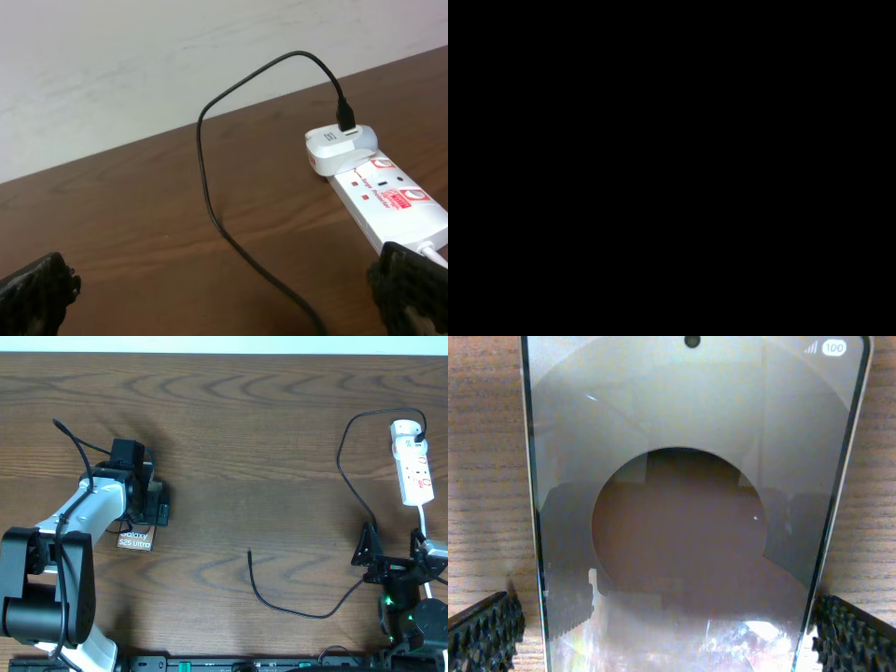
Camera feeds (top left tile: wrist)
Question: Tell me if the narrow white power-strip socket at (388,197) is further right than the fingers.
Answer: Yes

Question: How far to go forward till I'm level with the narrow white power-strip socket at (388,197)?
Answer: Around 17.0 centimeters

